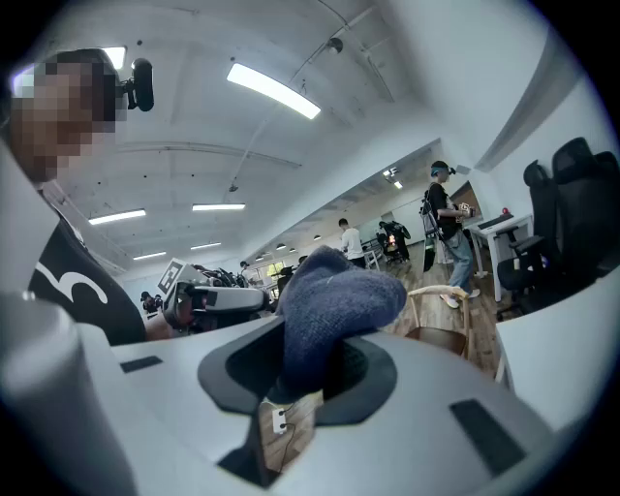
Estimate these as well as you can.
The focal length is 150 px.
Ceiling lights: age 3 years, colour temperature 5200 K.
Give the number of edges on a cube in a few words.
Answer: Twelve edges.
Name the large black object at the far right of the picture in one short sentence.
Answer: It is a black office chair.
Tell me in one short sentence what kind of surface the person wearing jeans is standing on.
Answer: The person is standing on a wood-look floor.
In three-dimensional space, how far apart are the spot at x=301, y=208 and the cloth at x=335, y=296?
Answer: 3.71 m
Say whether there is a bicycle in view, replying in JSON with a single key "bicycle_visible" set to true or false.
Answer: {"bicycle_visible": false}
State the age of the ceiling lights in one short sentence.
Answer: The ceiling lights are 3 years old.
